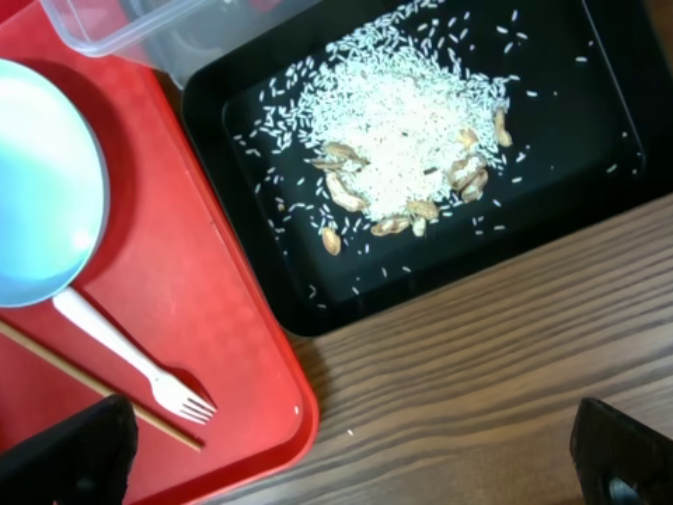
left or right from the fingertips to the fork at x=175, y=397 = left
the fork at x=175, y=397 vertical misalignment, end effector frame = down 17.9 cm
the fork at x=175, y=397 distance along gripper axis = 20.1 cm
